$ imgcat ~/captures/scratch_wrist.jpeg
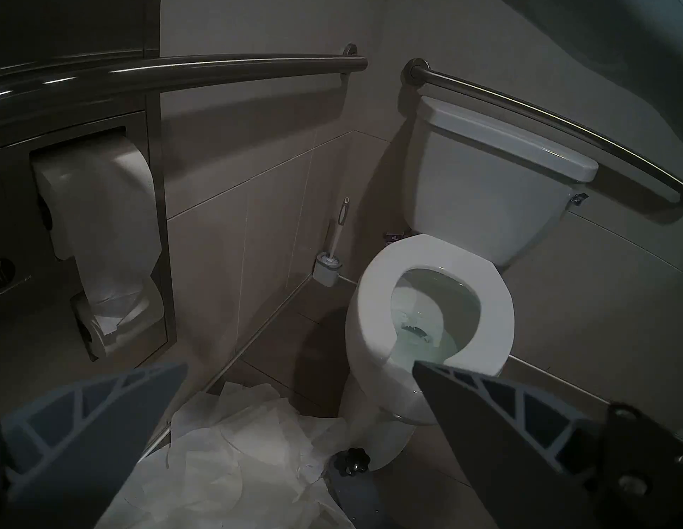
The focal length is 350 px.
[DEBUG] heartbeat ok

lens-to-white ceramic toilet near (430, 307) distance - 38.7 inches.
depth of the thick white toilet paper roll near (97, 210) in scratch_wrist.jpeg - 13.1 inches.
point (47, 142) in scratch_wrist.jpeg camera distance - 11.4 inches.
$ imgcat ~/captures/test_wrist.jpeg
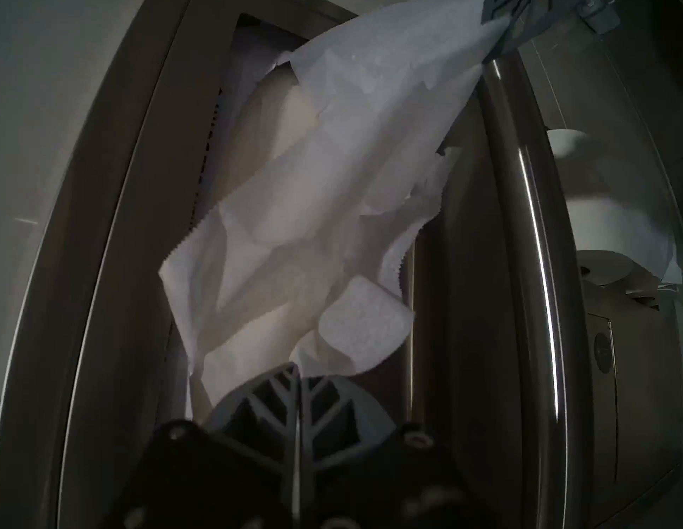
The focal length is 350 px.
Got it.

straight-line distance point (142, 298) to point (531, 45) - 25.0 inches.
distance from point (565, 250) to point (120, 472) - 9.4 inches.
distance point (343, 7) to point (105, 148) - 9.4 inches.
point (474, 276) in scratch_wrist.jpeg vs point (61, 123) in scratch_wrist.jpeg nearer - Point (61, 123) in scratch_wrist.jpeg.
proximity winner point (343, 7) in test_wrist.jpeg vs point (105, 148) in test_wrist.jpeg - Point (105, 148) in test_wrist.jpeg.
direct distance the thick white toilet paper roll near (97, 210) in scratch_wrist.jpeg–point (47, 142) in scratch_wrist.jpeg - 3.5 inches.
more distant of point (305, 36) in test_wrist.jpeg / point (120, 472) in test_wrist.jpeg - Point (305, 36) in test_wrist.jpeg.
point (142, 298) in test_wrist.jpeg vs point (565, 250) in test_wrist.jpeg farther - Point (565, 250) in test_wrist.jpeg.
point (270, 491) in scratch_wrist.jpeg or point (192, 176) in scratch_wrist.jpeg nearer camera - Point (192, 176) in scratch_wrist.jpeg.
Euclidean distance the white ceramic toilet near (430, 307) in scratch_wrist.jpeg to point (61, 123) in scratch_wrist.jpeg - 36.1 inches.
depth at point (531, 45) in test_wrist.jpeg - 19.5 inches.
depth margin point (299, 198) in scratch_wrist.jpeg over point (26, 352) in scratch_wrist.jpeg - 25.7 inches.
